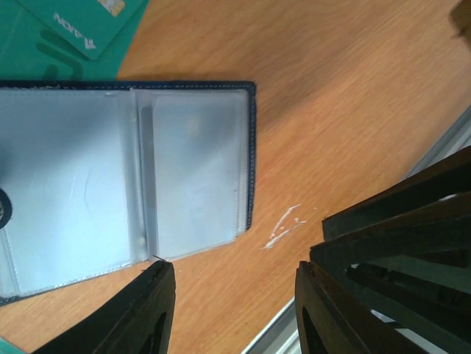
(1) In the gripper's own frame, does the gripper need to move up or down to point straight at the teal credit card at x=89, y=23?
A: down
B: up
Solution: B: up
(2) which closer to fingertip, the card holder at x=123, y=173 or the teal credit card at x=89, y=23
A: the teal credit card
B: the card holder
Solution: B: the card holder
